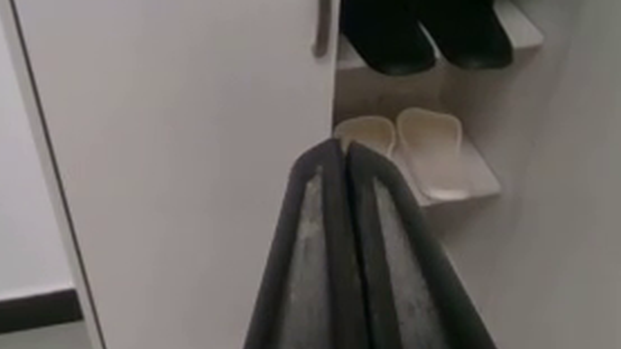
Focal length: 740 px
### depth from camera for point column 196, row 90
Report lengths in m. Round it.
0.62 m

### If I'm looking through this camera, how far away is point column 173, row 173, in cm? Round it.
67 cm

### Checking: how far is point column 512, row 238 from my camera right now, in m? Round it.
0.94 m

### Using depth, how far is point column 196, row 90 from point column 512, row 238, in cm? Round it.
50 cm

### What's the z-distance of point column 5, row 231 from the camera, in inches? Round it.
42 in

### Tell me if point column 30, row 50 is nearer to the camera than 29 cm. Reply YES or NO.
NO

